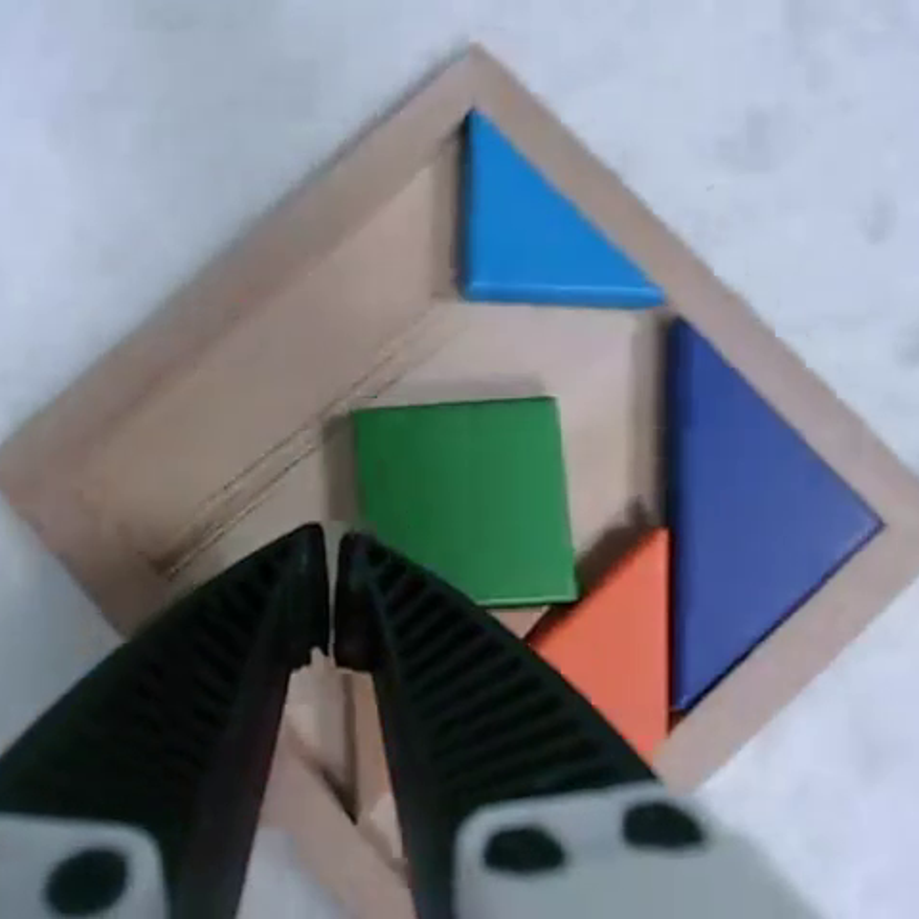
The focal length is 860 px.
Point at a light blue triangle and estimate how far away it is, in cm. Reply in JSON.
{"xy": [533, 219], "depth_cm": 16.7}
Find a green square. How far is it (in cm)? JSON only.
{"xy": [460, 493], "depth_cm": 15.7}
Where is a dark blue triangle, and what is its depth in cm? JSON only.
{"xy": [741, 510], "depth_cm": 15.6}
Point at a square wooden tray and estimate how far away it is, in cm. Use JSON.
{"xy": [205, 324], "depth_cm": 17.2}
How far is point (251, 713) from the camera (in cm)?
10.2
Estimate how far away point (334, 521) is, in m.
0.166
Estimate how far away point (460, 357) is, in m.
0.170
